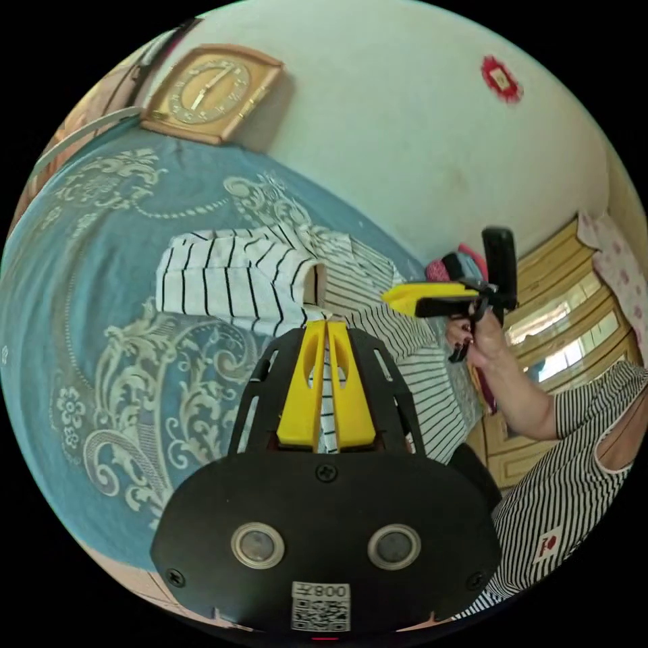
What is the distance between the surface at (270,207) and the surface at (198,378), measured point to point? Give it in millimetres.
About 462 millimetres

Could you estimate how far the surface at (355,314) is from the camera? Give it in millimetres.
About 440 millimetres

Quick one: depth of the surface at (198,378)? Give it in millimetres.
About 197 millimetres

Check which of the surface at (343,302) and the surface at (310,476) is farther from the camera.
The surface at (343,302)

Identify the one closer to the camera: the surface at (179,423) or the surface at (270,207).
The surface at (179,423)

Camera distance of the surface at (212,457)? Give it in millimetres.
About 167 millimetres

